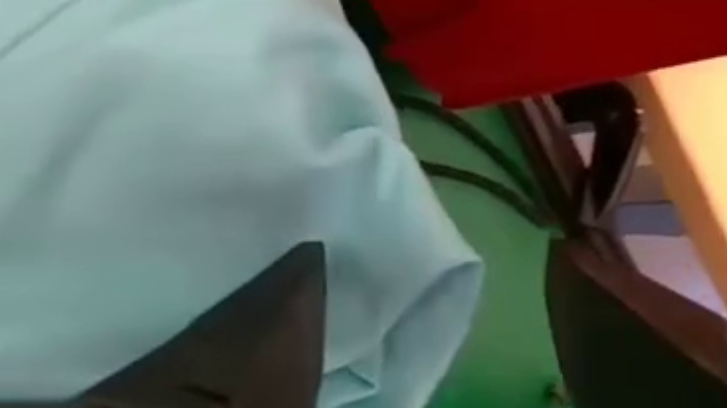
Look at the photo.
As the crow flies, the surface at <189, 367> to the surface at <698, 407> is 2.1 in.
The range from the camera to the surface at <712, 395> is 2.5 in.
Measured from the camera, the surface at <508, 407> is 12.6 in away.
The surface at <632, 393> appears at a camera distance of 3.1 in.
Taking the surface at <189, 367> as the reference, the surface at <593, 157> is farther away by 10.7 in.
